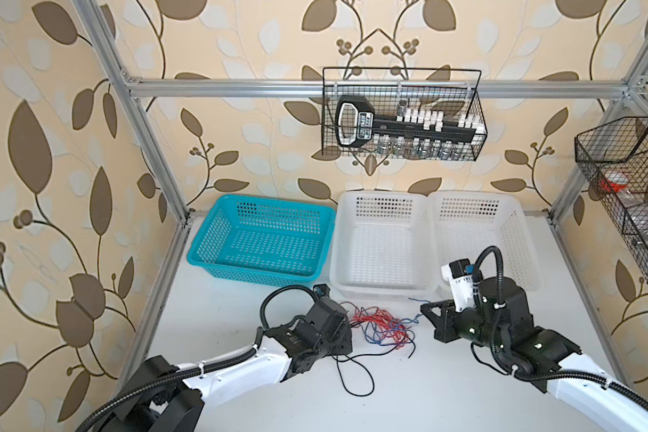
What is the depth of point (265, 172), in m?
1.14
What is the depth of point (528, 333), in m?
0.61
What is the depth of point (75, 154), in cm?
79.4
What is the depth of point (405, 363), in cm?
90.9
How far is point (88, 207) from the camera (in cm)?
83.6
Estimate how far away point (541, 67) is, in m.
0.91
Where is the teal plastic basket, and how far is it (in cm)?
(278, 242), 115.8 cm
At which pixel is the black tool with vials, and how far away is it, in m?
(407, 131), 0.858 m
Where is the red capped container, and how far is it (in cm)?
(615, 181), 81.7 cm
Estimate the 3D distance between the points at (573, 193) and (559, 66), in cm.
41.4
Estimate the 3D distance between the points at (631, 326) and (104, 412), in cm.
108.5
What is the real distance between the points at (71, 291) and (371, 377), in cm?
65.2
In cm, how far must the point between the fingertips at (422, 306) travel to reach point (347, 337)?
16.6
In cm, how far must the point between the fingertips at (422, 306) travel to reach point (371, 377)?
22.4
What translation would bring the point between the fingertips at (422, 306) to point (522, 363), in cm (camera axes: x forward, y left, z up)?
-23.2, -9.8, -5.2
